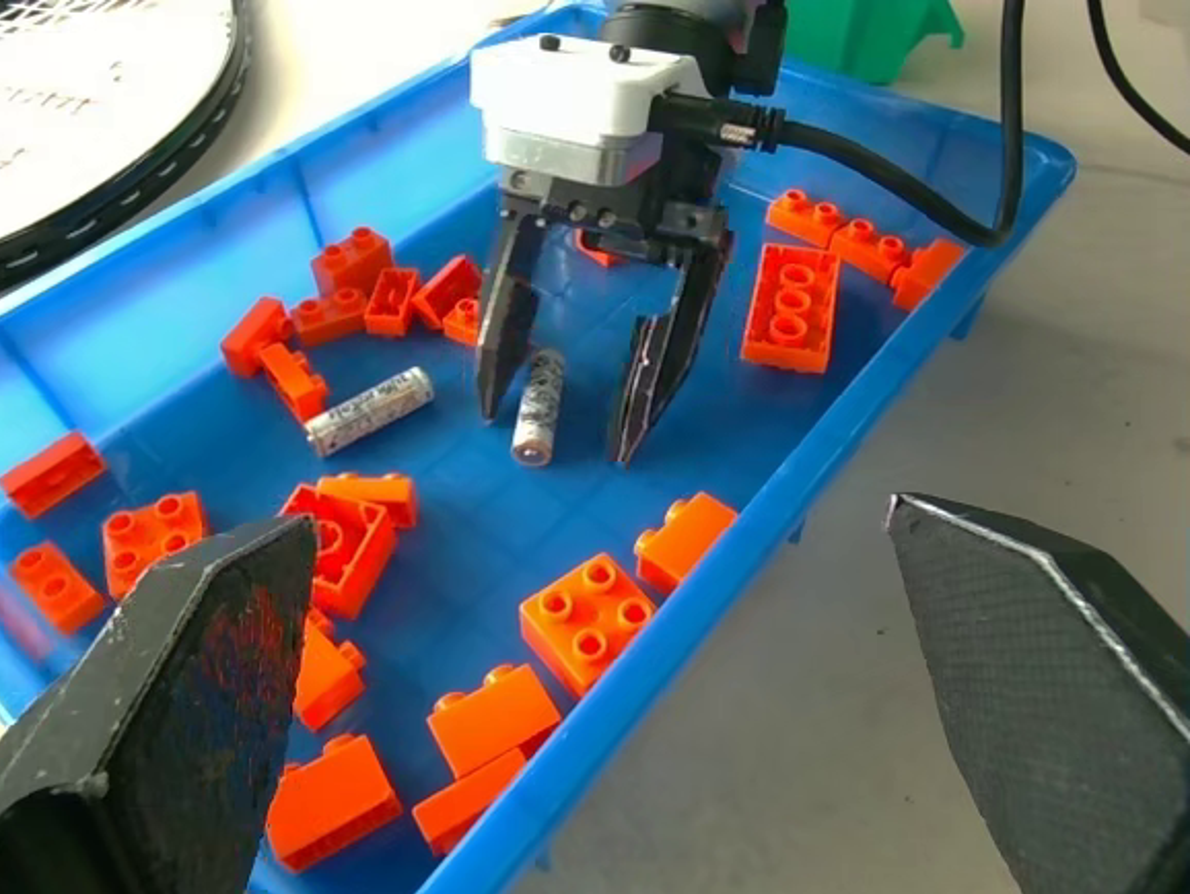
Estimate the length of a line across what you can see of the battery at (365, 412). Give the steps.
Actual span ≈ 4.5 cm
Endpoints: (310, 442), (428, 380)
Span in pixels = √((428 − 310)² + (442 − 380)²) = 133 px
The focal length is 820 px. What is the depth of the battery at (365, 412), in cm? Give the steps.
Distance from the camera = focal length × actual span ÷ span in pixels = 820 × 4.5 ÷ 133 = 27.7 cm
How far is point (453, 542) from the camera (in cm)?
24.9
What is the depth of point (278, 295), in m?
0.309
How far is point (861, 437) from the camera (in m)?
0.209
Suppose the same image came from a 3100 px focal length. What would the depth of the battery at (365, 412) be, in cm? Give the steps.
Distance from the camera = focal length × actual span ÷ span in pixels = 3100 × 4.5 ÷ 133 = 104.9 cm
